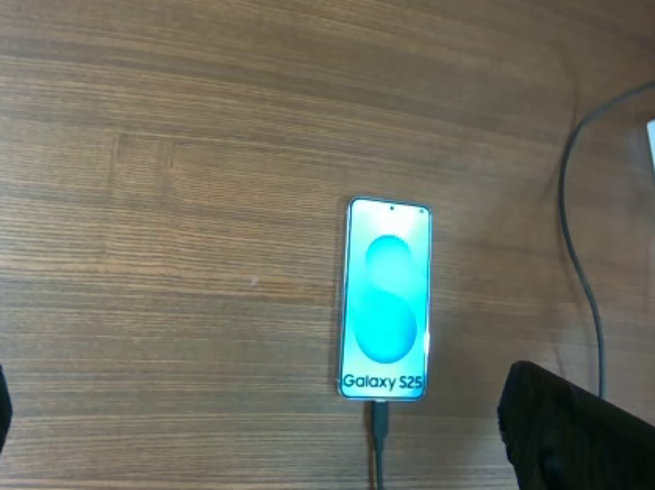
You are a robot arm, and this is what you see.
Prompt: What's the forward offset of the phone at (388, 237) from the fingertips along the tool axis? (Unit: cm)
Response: The fingertips would draw level with the phone at (388, 237) after a forward move of 26.4 cm.

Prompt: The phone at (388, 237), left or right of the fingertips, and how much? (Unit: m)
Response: Compared with the fingertips, the phone at (388, 237) sits off to the side by 0.097 m to the right.

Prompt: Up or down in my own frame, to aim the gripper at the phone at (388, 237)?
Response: To aim directly at the phone at (388, 237), the end effector must shift, in its own frame, down.

